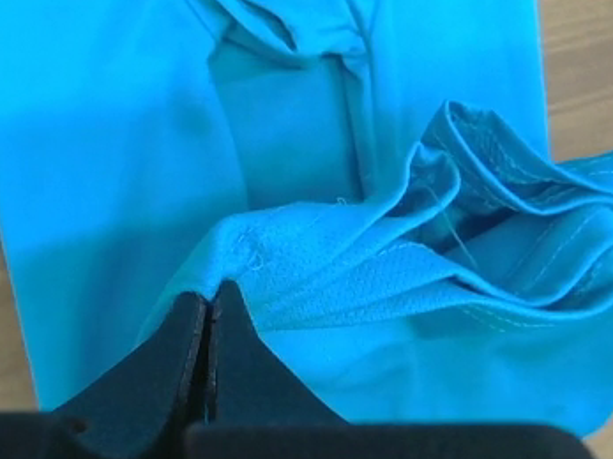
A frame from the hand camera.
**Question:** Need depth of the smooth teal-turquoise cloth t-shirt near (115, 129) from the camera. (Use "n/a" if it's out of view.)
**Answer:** 229 millimetres

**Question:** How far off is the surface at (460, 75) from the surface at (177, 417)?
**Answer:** 251 millimetres

